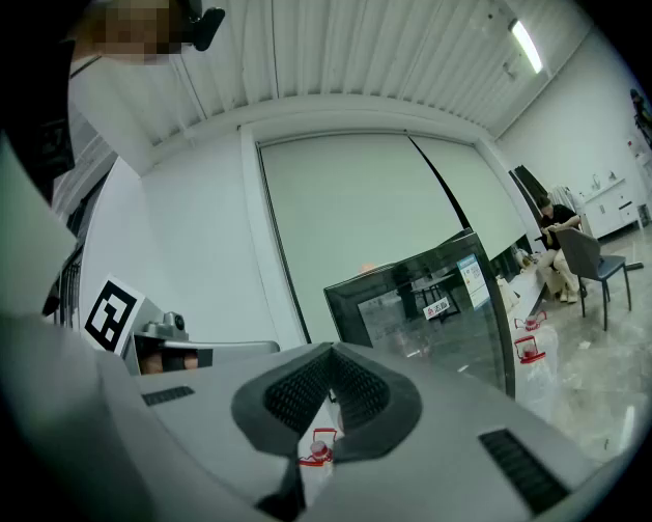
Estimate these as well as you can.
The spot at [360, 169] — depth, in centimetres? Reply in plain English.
The spot at [360, 169] lies at roughly 136.1 cm from the camera.
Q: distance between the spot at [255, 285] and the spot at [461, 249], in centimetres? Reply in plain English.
The spot at [255, 285] and the spot at [461, 249] are 88.6 cm apart.
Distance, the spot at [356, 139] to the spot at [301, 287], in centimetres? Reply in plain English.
The direct distance between the spot at [356, 139] and the spot at [301, 287] works out to 170.9 cm.
